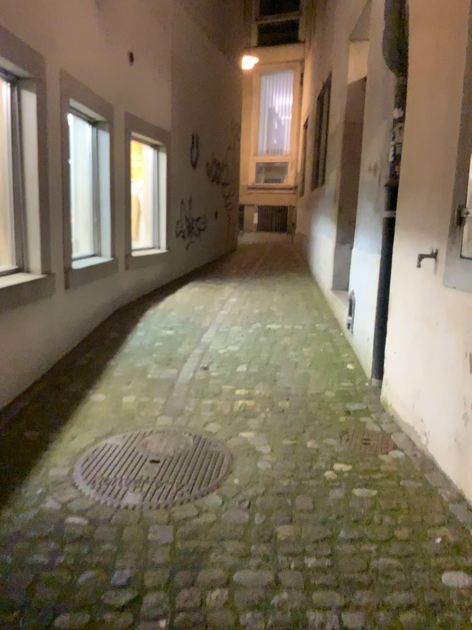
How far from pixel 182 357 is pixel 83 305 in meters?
0.92

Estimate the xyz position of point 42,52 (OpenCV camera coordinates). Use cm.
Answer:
(-116, -153, 314)

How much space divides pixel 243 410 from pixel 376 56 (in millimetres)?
2405

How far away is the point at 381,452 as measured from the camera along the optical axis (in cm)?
250

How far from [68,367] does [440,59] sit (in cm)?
278

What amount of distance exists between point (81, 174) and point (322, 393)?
2772 millimetres

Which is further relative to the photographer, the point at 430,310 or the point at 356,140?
the point at 356,140

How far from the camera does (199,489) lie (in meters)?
2.16

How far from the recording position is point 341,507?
206 cm

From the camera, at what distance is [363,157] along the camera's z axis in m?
3.70

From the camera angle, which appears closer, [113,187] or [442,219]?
[442,219]

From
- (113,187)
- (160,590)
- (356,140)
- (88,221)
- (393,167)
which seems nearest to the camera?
(160,590)

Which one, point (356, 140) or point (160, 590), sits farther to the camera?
point (356, 140)

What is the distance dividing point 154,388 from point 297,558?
165 centimetres

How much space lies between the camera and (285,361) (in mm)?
3697

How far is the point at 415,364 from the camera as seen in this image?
2.60m

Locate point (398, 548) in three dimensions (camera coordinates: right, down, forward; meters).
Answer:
(0.57, 0.84, 1.84)

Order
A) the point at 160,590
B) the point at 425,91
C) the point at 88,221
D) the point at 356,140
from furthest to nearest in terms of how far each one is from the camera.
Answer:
the point at 88,221 → the point at 356,140 → the point at 425,91 → the point at 160,590

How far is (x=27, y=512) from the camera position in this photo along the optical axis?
201cm

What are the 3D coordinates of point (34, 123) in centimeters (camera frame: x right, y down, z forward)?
(-121, -112, 317)

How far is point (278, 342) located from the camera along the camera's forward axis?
4.11 metres

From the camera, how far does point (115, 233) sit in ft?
16.0

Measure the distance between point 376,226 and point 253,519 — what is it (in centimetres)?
204
